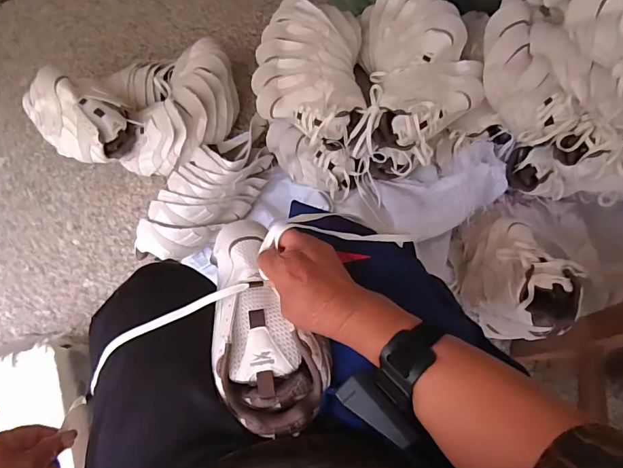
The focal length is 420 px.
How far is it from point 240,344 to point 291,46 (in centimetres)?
63.4

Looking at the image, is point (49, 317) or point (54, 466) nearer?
point (54, 466)

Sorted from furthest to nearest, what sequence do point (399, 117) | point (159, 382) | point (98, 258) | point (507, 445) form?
point (98, 258) → point (399, 117) → point (159, 382) → point (507, 445)

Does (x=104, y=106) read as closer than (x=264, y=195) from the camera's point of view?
Yes

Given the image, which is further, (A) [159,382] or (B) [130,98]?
(B) [130,98]

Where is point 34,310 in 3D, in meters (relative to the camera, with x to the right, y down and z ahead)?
(-0.581, 0.159, 0.844)

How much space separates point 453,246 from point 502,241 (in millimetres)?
170

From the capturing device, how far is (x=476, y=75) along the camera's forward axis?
80.8 cm

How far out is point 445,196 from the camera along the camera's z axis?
88.6 centimetres

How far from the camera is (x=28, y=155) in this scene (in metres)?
0.980

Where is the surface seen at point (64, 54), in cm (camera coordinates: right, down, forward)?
(-68.1, -49.4, 110.7)

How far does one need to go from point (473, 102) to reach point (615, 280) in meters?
0.458

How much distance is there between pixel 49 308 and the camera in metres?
0.848

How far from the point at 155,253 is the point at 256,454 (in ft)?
1.798

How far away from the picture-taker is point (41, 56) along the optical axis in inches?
43.09

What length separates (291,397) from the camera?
400mm

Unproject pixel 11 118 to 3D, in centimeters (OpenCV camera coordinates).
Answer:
(-75.9, -29.2, 101.1)

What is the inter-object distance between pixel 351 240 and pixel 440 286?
0.487 ft

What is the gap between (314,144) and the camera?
825 mm

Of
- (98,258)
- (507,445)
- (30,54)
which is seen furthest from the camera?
(30,54)

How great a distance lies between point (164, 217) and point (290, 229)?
0.492 m

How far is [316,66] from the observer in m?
0.791

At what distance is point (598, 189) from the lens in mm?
800
